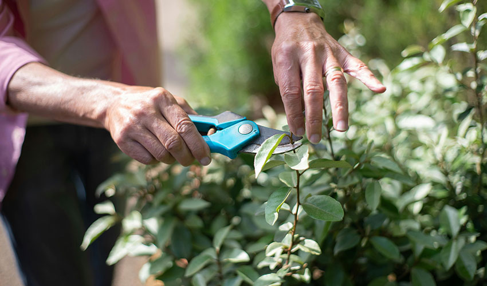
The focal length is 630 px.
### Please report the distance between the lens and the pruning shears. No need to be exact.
about 61 cm

